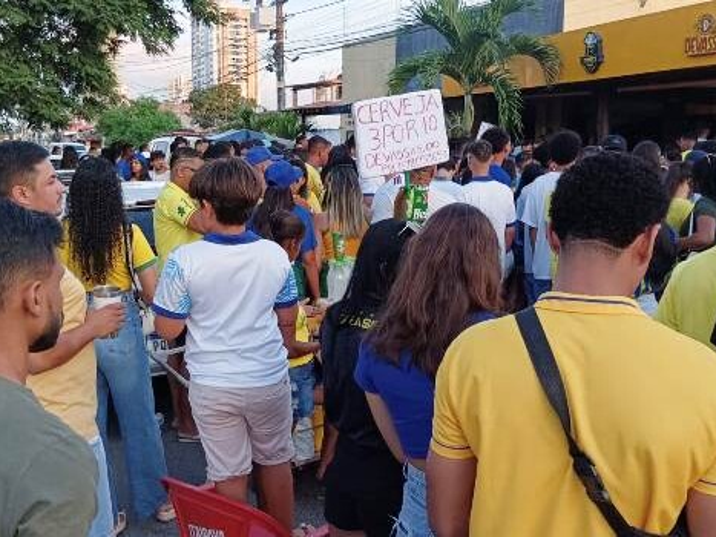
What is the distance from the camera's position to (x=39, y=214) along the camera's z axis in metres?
1.83

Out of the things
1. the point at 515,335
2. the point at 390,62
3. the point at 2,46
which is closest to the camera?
the point at 515,335

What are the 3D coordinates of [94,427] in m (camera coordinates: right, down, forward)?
(-1.04, 0.63, 3.19)

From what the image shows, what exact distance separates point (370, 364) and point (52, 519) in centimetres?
124

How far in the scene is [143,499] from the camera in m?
4.34

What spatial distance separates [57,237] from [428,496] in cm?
108

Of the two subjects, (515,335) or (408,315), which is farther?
(408,315)

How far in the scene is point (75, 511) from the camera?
4.91 feet

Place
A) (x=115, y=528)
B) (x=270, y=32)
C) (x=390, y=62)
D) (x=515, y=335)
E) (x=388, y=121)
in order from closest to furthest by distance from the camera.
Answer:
1. (x=515, y=335)
2. (x=115, y=528)
3. (x=388, y=121)
4. (x=390, y=62)
5. (x=270, y=32)

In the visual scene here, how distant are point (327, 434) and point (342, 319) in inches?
73.8

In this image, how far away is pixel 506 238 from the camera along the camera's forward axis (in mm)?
6564

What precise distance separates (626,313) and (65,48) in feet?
68.2

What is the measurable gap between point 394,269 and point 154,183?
6045 mm

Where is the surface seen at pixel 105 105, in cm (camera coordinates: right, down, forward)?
(-679, -438, 2161)

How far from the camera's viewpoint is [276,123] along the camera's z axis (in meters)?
28.2

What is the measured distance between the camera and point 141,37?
20631 mm

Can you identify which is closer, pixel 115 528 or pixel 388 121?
pixel 115 528

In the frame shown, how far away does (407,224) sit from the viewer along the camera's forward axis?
2.95 meters

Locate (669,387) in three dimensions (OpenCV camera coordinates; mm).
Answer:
(605, 231, 1595)

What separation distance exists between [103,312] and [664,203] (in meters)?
2.02

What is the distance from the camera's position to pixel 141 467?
4273 millimetres

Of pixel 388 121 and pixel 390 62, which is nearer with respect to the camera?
pixel 388 121

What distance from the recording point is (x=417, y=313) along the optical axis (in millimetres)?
2447
